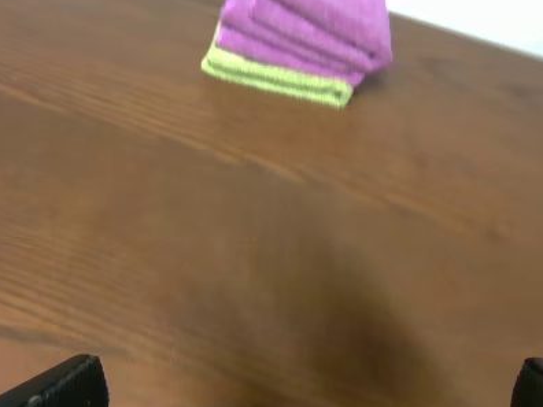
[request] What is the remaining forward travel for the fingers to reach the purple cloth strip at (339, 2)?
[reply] about 39.5 cm
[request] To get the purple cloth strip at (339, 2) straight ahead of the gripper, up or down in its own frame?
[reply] up
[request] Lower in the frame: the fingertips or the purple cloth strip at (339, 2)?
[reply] the fingertips
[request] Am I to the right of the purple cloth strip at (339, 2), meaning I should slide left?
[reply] no
